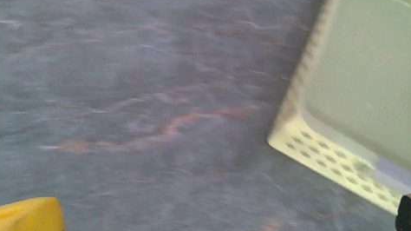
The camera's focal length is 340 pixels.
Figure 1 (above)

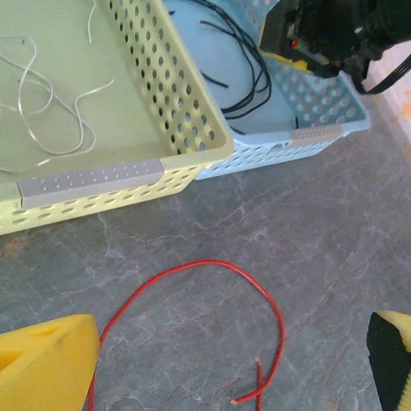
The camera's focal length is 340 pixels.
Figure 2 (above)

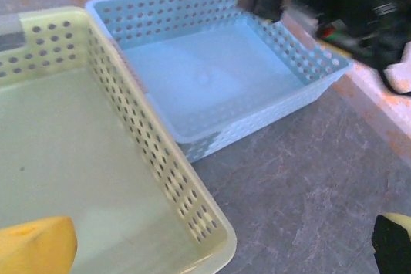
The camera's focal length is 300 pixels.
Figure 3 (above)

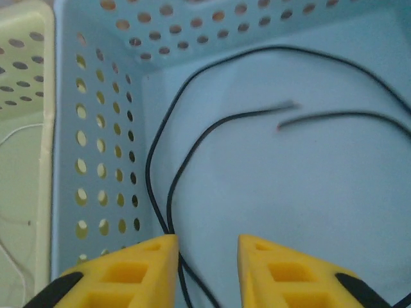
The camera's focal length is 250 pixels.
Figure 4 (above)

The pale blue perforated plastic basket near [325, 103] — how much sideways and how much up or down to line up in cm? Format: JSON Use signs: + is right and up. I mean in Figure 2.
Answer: {"right_cm": 11.4, "up_cm": 0.1}
